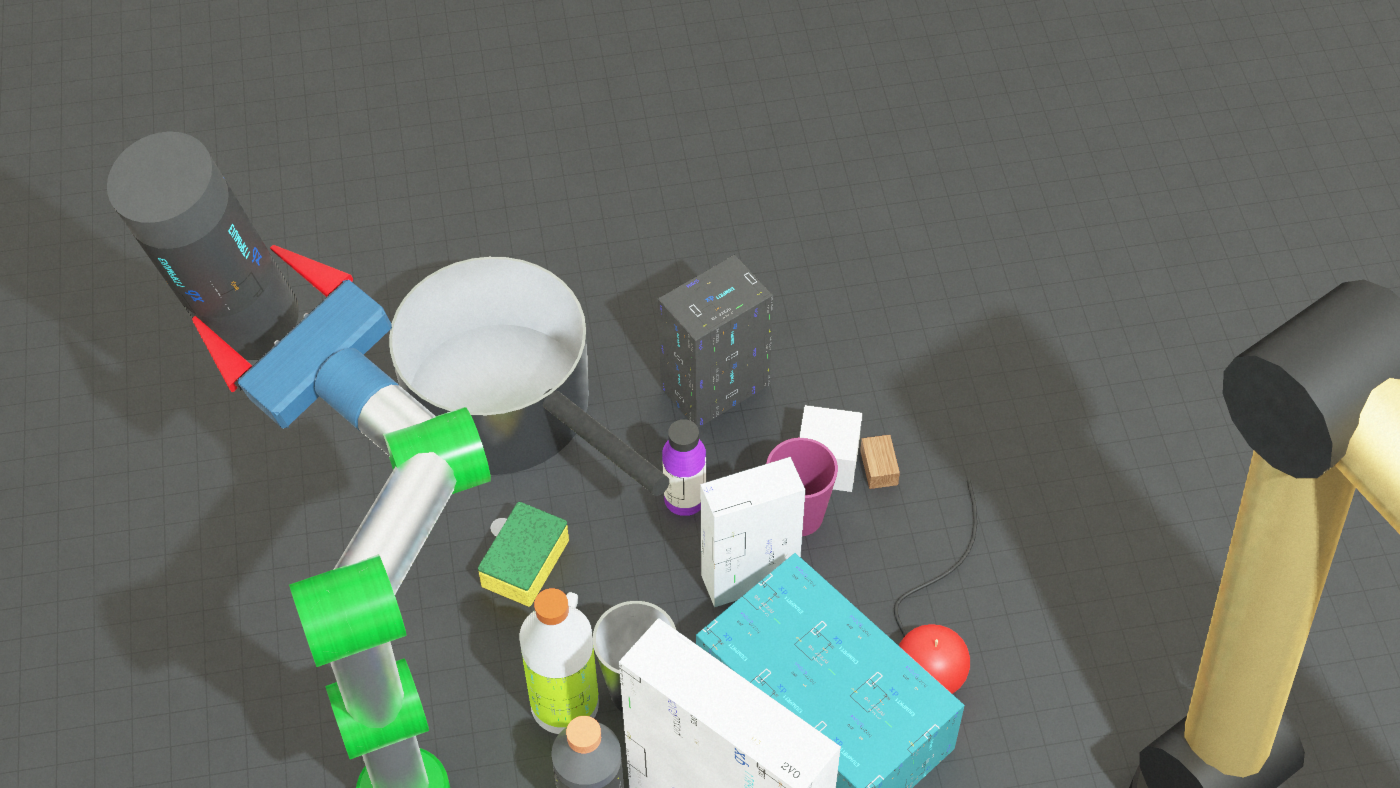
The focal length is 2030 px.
### How far away does the box at column 837, row 676 sit from the point where this was shot (meters)? Digits only.
1.87

### So how far away from us is the pot at column 506, row 362 in this picture (meters)? Digits only.
2.18

### Depth to the bottle at column 684, row 468, please. Give it in meters. Digits only.
2.00

### Measure the straight-line distance from the surface at column 55, row 321 to the bottle at column 684, row 468. Give it in meters. Digits only.
0.74

### Report the depth value at the surface at column 734, row 290. Give it in meters. Digits only.
2.04

### Estimate depth: the sponge at column 523, row 553. Give it in meters. Digits only.
2.01

### how far away is the surface at column 514, row 290 from the camera in this shot
Give it in meters. Digits only.
2.16

### From the camera, how far is the surface at column 751, row 385 (meters)? Digits only.
2.14

